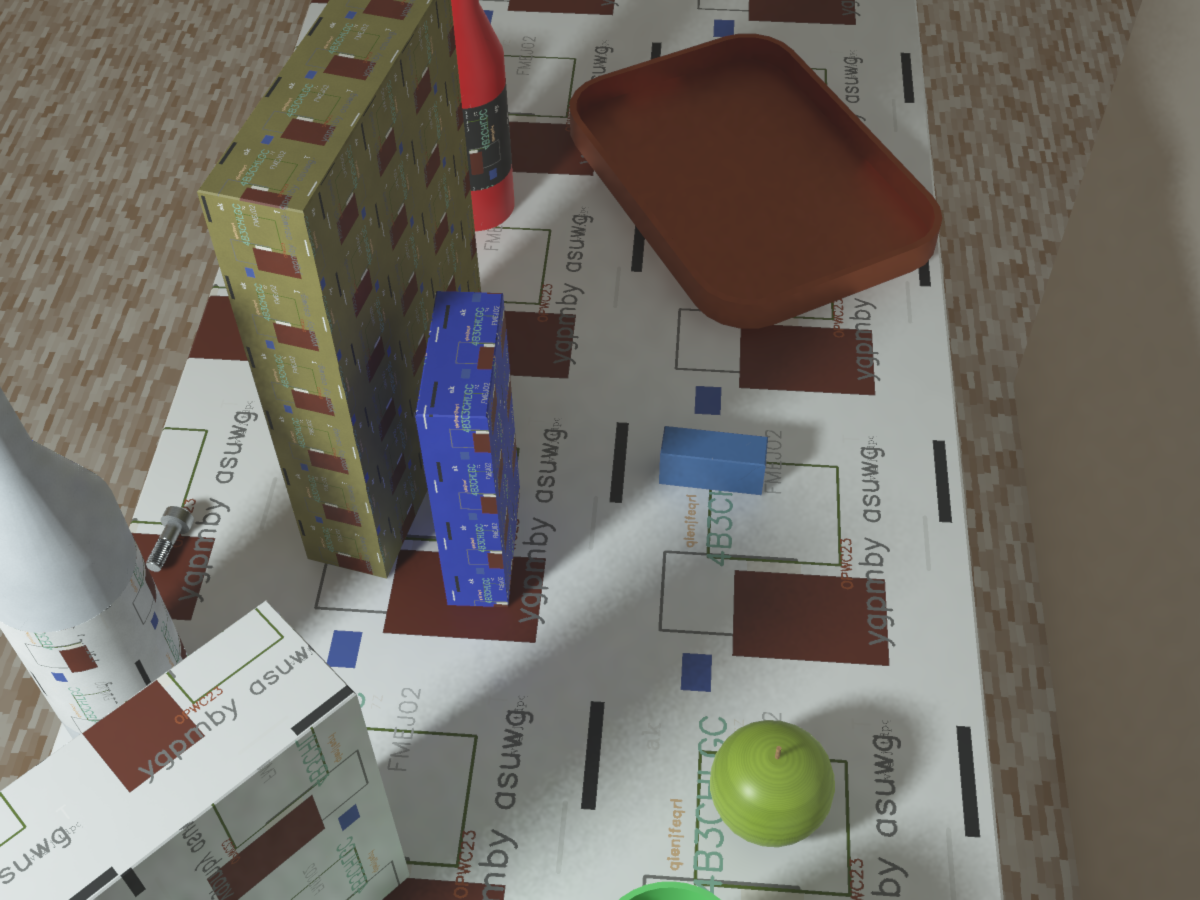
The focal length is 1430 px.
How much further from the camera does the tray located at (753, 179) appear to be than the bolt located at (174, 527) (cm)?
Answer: approx. 21 centimeters
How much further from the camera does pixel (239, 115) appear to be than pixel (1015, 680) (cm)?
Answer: approx. 69 centimeters
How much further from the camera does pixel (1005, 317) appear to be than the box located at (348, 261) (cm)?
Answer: approx. 145 centimeters
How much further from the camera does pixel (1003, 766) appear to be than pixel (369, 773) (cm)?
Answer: approx. 105 centimeters
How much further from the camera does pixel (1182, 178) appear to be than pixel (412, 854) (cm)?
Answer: approx. 63 centimeters
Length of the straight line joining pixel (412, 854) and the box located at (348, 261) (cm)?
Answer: approx. 32 centimeters
